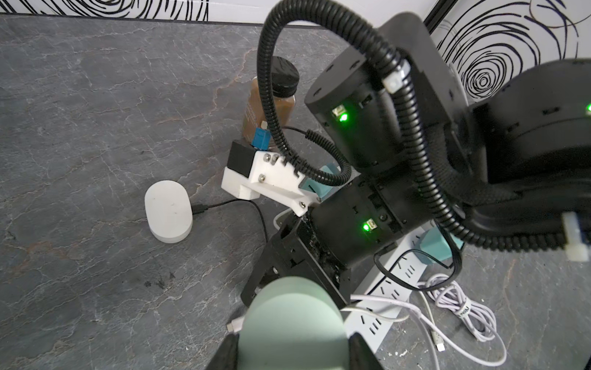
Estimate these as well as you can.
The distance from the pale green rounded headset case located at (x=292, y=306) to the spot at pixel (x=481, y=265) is 17.5 in.
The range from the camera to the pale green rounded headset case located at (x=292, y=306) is 3.1 in.
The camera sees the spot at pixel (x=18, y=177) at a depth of 9.1 in.
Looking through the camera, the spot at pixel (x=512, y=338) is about 13.9 in away.
